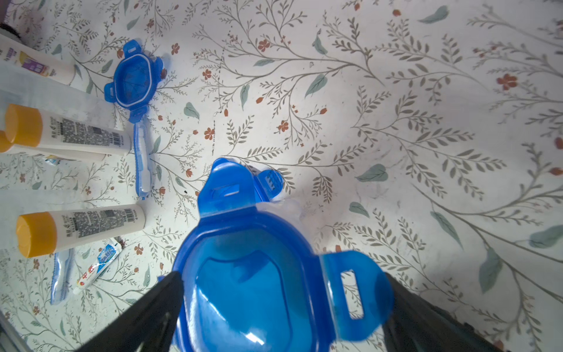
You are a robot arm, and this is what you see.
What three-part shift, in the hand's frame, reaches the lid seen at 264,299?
7 millimeters left, 3 millimeters down and 5 millimeters back

